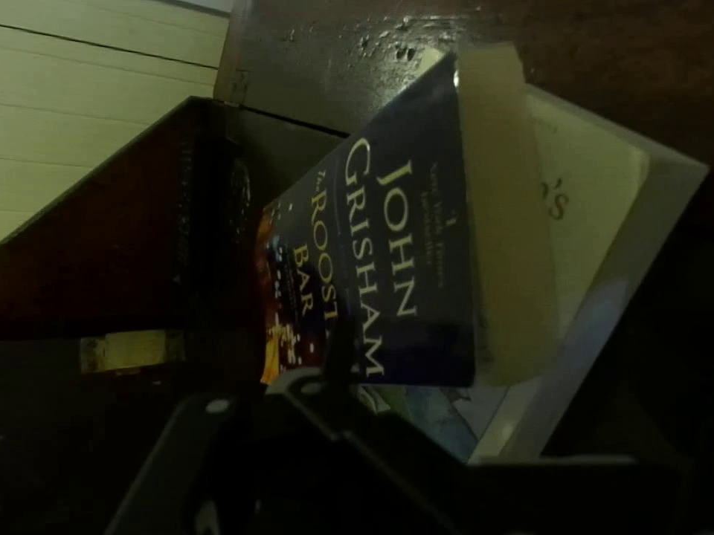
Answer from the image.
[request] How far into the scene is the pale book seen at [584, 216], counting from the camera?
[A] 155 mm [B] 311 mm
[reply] A
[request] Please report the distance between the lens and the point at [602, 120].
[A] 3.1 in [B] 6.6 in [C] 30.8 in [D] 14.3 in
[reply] B
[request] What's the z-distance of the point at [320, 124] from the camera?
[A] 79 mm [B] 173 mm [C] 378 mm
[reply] C
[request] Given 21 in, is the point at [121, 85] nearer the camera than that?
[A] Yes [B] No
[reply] B
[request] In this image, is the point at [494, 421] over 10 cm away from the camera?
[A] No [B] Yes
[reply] B
